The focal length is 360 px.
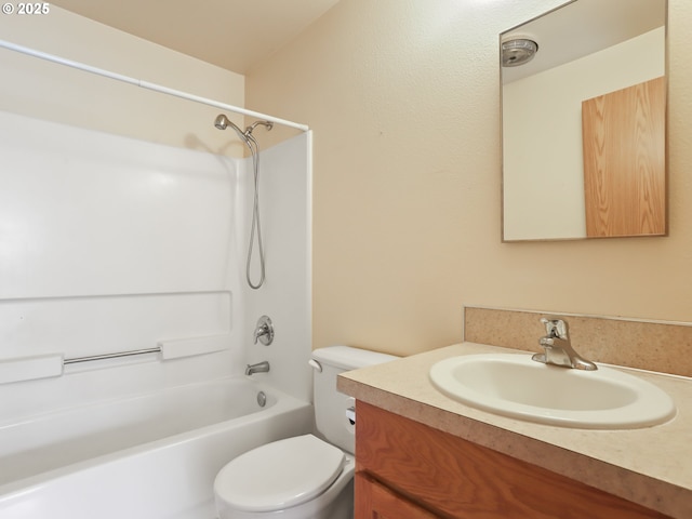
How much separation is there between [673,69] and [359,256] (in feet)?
3.72

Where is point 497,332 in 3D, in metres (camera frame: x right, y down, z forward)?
(0.47, 0.23, 1.12)

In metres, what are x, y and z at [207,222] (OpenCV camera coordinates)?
(-0.86, -0.23, 2.24)

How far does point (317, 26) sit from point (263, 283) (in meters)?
1.44

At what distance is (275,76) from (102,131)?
39.5 inches

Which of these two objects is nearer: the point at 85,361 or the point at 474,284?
the point at 474,284

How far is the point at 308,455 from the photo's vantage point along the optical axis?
1301mm

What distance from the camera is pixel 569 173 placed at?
3.33ft

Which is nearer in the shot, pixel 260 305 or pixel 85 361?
pixel 85 361

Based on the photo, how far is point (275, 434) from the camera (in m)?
1.66

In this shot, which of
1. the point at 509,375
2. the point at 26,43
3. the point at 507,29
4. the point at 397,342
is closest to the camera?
the point at 509,375

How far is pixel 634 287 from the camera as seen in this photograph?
2.96 feet

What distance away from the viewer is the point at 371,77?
156cm

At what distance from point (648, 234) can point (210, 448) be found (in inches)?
64.2

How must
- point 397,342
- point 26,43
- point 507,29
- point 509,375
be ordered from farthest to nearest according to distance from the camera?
point 26,43 > point 397,342 > point 507,29 > point 509,375

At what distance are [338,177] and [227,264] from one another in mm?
1037

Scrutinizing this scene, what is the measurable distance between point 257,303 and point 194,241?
1.76 ft

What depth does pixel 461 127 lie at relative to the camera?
48.6 inches

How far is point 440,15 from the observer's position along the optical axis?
1299mm

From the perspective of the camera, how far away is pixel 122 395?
1924 mm

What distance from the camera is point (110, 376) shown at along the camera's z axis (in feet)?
6.22

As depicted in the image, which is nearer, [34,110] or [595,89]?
[595,89]

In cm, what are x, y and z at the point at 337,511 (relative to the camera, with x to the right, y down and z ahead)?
(-3, 87, 124)
